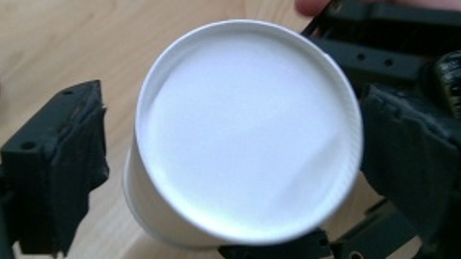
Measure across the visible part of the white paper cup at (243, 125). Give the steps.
Actual size ≈ 6.8 cm
Endpoints: (243, 20), (243, 243)
Apparent size = 243 − 20 = 223 px
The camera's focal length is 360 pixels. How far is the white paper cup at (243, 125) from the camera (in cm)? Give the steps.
Distance from the camera = focal length × actual size / apparent size = 360 × 6.8 / 223 = 11.0 cm
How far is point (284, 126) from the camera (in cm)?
11.2
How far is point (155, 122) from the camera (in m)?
0.108
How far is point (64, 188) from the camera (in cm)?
7.5
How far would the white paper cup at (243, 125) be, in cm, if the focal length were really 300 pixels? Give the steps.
Distance from the camera = focal length × actual size / apparent size = 300 × 6.8 / 223 = 9.1 cm
